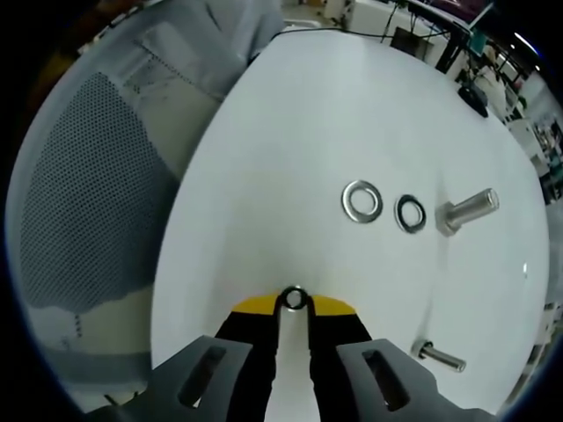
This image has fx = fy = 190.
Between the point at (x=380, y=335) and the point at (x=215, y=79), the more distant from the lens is the point at (x=215, y=79).
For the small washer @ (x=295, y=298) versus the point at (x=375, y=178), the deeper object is the point at (x=375, y=178).
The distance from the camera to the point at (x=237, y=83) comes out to 7.4 inches.
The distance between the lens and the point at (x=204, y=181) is 5.8 inches.
